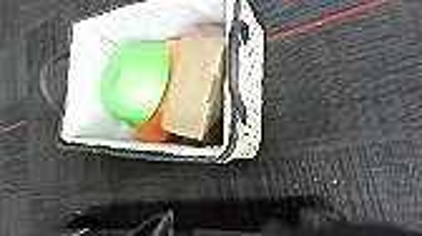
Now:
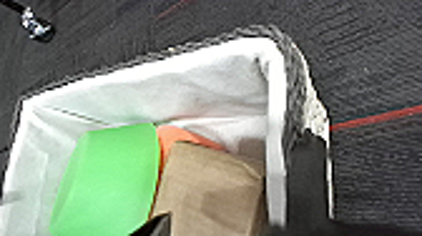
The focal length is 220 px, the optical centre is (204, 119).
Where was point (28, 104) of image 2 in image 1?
[78, 27]
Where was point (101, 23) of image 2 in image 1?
out of view
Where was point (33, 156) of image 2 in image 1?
[84, 63]
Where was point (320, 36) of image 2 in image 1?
out of view
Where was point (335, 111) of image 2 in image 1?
[268, 32]
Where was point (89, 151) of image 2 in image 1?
[129, 52]
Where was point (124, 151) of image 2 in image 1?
[149, 53]
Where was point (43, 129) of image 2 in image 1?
[88, 46]
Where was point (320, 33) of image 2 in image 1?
out of view
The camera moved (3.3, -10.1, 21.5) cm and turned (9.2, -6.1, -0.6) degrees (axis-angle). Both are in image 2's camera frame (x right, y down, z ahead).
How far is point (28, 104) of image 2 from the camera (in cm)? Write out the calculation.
Same point in image 1: (78, 27)
Lens distortion: small
Corrected for the turn = (78, 27) rotated by (-9.2, 6.1, 0.6) degrees = (113, 69)
Disparity in x = 113 − 28 = 85 px
Pixels from centre = 113 − 204 = -91 px
Depth = (focal length × move right − pixels from centre × move ahead) / disparity = (220 × 3.3 − (-91) × 21.5) / 85 = (726 − (-1956.5)) / 85 = 2682.5 / 85 = 31.6 cm
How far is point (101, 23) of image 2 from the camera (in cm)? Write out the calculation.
Same point in image 1: out of view, so can't triangulate
Depth ≈ 60.0 cm
